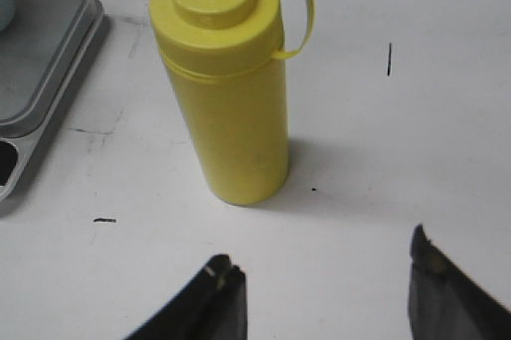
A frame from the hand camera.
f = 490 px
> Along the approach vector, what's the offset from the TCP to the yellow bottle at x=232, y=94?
About 13.7 centimeters
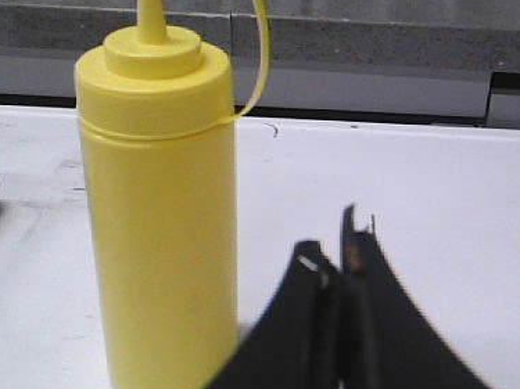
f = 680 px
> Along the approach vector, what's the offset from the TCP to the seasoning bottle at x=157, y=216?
About 13.8 centimeters
